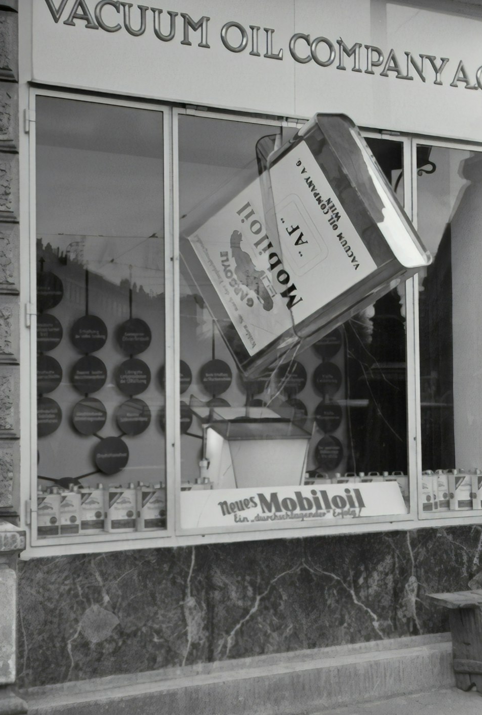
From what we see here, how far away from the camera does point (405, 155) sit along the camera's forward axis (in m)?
5.72

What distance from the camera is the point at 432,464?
5784mm

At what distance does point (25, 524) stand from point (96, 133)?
2219 mm

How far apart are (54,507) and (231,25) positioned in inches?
117

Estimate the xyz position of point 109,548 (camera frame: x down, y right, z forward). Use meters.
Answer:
(1.05, -0.73, 4.83)

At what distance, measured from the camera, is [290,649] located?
524 cm

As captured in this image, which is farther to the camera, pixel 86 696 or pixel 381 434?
pixel 381 434

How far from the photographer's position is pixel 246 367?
17.6ft

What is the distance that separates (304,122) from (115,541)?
9.04 ft

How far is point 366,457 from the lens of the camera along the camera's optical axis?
222 inches

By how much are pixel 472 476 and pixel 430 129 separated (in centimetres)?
234

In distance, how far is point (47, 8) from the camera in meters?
4.76

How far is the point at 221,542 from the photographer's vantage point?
5061 millimetres

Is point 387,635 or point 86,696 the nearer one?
point 86,696

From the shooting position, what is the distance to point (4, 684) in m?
4.33

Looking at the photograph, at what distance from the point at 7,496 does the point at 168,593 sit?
1085 mm

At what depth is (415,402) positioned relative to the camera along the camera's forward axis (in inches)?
226

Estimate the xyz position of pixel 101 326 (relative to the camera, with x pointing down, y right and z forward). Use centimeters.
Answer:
(-18, -81, 510)

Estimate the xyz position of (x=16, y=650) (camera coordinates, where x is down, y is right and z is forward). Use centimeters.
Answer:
(146, -112, 439)

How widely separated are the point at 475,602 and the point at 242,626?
4.65 ft
